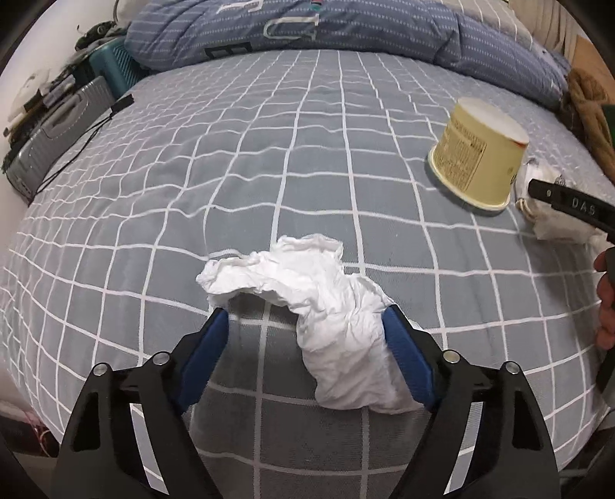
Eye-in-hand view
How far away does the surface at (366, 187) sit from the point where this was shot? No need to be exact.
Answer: 0.16 m.
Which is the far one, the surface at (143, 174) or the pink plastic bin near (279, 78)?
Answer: This photo doesn't show any pink plastic bin.
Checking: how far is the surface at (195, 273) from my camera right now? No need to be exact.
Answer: 0.13 m.
